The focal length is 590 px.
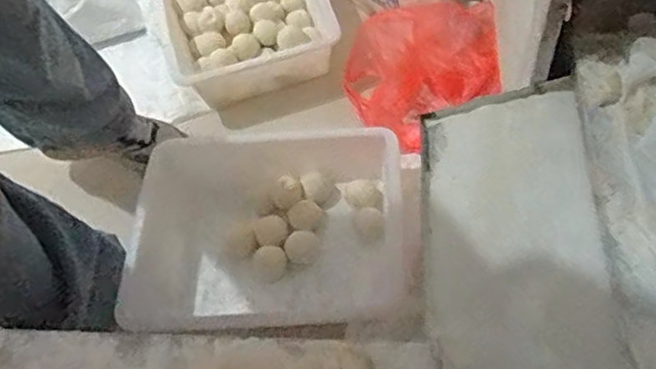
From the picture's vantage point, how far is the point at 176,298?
0.988 metres

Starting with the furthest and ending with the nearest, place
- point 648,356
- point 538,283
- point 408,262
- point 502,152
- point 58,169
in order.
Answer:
1. point 58,169
2. point 408,262
3. point 502,152
4. point 538,283
5. point 648,356

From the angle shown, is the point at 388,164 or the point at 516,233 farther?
the point at 388,164

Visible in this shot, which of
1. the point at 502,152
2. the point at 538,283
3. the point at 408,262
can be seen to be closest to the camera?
the point at 538,283

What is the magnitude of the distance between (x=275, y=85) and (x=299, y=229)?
1.033 feet

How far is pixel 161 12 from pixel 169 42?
8.5cm

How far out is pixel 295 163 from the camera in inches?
42.00

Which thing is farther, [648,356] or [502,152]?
[502,152]

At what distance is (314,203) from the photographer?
3.405 ft

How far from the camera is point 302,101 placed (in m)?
1.174

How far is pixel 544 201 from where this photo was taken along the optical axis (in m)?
0.667

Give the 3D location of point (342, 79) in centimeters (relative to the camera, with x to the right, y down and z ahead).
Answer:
(3.1, -21.1, 116.6)

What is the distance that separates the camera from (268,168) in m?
1.077

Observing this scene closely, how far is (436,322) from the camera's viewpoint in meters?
0.679

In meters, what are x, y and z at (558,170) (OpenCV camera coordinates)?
(0.271, -0.016, 0.668)

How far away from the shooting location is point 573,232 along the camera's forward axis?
62.8cm

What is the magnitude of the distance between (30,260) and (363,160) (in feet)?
1.686

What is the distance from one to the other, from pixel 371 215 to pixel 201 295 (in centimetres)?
30.1

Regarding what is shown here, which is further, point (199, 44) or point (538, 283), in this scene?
point (199, 44)

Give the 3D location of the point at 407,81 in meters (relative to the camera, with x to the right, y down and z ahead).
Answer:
(0.154, -0.198, 1.110)

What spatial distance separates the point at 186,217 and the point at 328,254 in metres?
0.255

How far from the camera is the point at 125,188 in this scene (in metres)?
1.163

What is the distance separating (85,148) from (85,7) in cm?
35.9
